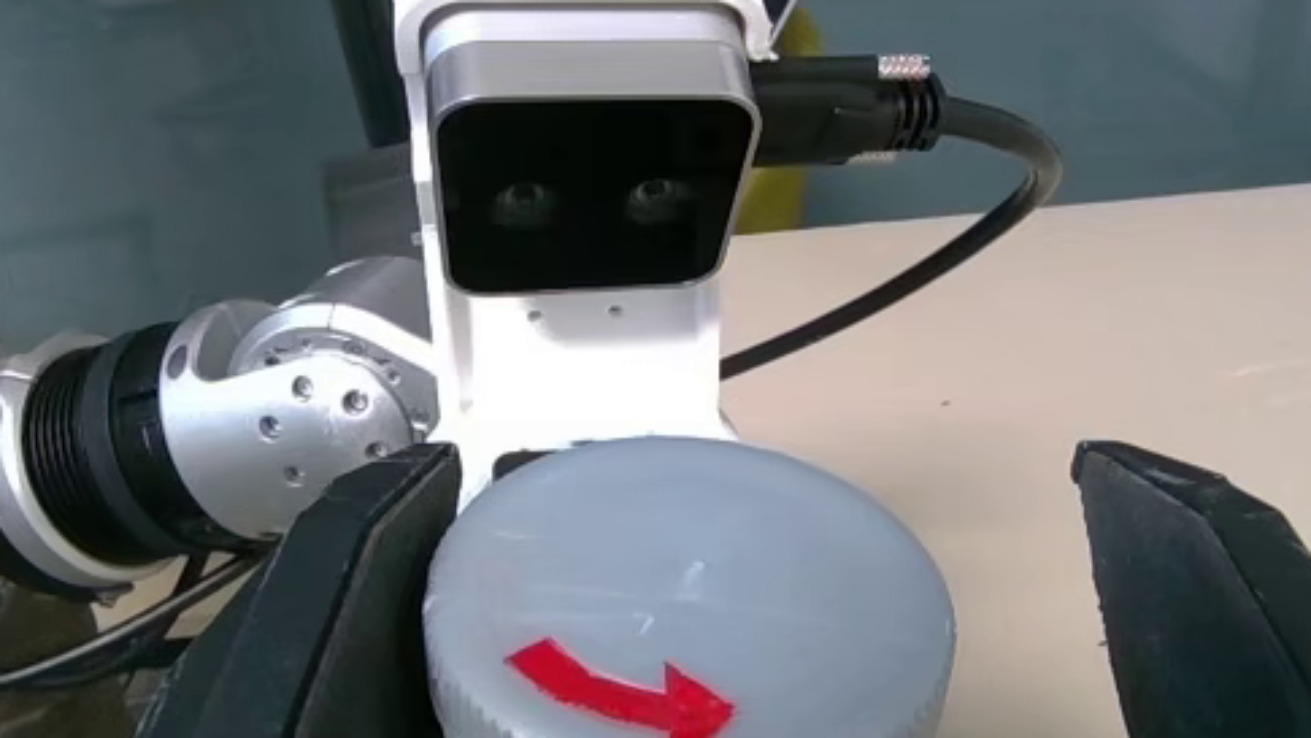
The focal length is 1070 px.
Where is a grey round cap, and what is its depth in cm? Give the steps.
Position in the image: (693, 636)
Opposite edges: (426, 624), (946, 671)
Size in the image = sqrt((946 - 426)^2 + (671 - 624)^2) = 522 px
Real size ≈ 4.8 cm
Depth = focal length * real size / size in the image = 1070 * 4.8 / 522 = 9.8 cm
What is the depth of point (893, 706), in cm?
9.4
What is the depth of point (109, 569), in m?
0.264
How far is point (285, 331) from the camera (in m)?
0.238
